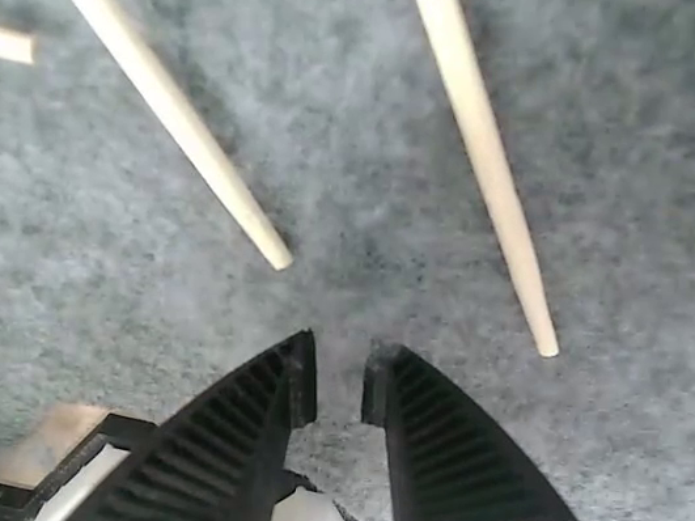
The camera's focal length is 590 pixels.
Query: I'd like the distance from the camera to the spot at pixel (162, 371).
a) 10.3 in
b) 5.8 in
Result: b)
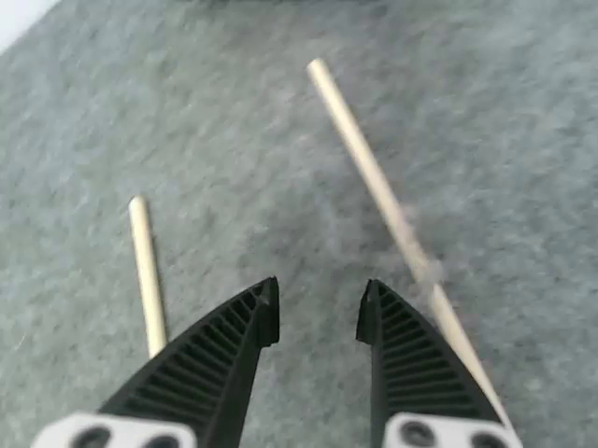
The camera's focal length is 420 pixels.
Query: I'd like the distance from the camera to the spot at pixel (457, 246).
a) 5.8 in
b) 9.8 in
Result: a)
